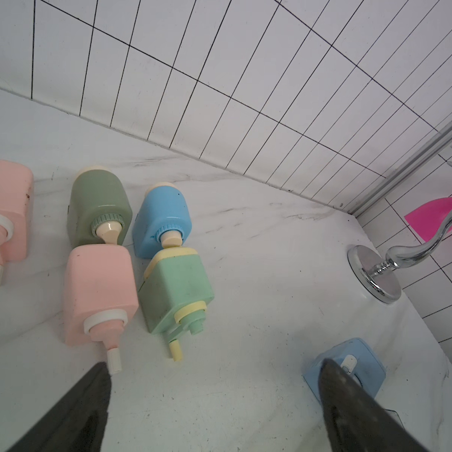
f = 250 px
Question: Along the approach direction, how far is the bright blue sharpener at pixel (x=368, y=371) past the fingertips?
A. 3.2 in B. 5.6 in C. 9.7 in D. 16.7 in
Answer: B

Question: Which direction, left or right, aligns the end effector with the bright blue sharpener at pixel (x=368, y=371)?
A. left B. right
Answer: B

